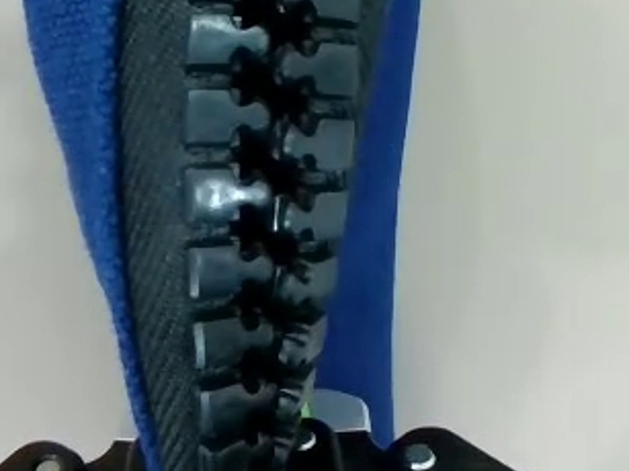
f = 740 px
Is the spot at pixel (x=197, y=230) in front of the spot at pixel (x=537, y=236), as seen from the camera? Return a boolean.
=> true
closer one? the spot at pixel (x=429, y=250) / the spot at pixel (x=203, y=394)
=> spot at pixel (x=203, y=394)
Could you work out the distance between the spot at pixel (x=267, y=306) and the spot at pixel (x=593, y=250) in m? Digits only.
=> 0.181
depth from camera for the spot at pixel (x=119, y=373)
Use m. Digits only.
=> 0.205
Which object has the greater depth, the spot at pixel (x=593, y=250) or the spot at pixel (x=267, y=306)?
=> spot at pixel (x=593, y=250)
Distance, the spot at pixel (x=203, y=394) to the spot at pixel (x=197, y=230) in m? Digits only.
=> 0.019
